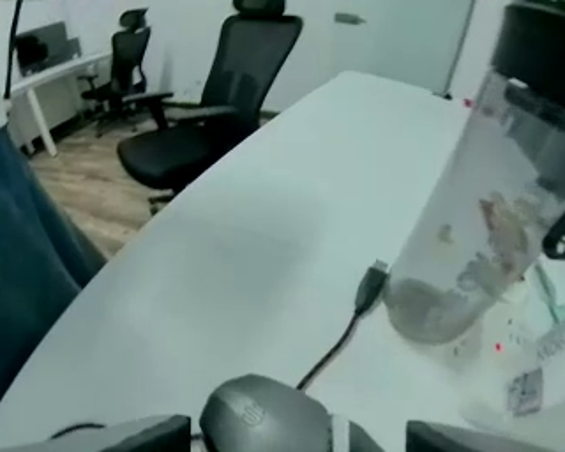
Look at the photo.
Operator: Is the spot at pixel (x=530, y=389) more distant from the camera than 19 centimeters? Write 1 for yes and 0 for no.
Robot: 0
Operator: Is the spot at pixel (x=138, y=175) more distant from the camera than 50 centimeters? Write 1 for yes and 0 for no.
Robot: 1
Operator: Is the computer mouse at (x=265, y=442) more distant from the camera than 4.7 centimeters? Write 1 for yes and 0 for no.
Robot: 1
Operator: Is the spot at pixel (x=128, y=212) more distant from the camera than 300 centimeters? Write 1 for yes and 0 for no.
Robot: 0
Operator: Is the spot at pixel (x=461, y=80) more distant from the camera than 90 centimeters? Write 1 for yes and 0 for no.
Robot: 1
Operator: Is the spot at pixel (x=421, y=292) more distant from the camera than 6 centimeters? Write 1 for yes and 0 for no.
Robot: 1
